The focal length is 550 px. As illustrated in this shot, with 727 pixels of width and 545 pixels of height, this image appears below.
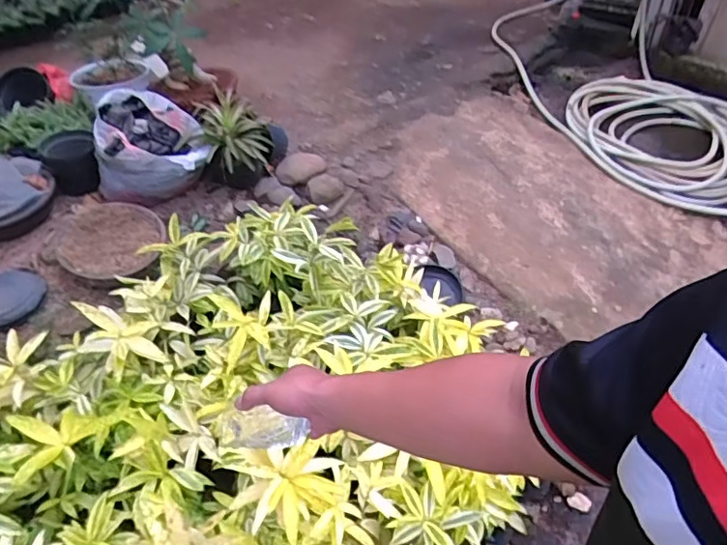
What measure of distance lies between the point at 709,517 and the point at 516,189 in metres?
1.73

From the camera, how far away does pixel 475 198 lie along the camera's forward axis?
183.5cm

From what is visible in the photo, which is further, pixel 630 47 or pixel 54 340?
pixel 630 47

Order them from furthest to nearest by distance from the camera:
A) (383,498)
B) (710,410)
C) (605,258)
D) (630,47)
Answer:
(630,47) → (605,258) → (383,498) → (710,410)

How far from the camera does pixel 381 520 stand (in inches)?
40.14

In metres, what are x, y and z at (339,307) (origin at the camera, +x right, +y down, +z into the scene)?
(-0.055, 0.081, 1.270)

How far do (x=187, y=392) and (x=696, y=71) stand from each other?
2129 mm

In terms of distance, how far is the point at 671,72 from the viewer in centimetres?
214.7

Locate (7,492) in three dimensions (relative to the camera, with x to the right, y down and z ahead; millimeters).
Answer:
(-650, 401, 1006)

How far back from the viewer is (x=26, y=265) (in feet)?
5.10

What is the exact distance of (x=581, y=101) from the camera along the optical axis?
6.879 feet

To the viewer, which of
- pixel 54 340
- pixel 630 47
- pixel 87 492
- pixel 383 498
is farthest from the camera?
pixel 630 47

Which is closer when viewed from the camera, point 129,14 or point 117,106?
point 117,106

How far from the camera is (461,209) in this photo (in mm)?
1802

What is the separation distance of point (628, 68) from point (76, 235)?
213.8 cm

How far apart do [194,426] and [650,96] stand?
2022mm

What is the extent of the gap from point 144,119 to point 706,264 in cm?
173.5

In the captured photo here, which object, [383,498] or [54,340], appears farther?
[54,340]

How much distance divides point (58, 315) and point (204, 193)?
1.916ft

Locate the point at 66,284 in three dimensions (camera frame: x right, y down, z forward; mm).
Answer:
(-814, 33, 1511)

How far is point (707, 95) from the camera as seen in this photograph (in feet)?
6.57

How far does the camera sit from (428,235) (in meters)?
1.78

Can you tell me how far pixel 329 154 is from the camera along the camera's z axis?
199.5 centimetres
